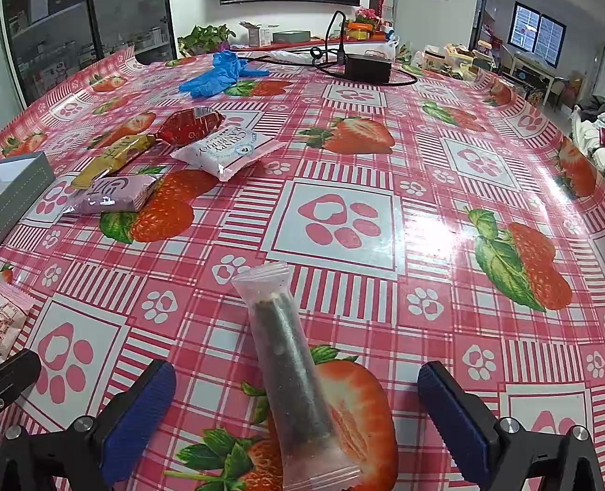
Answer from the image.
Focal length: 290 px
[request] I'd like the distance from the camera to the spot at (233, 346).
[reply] Roughly 0.114 metres from the viewpoint.
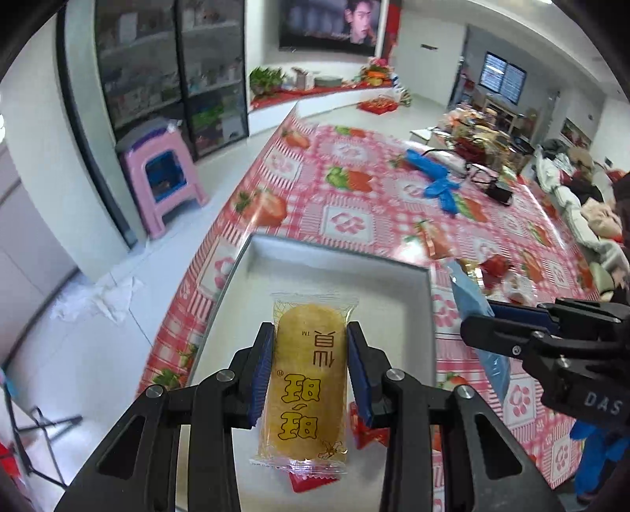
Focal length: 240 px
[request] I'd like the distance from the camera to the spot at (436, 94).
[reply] Roughly 3.384 metres from the viewpoint.
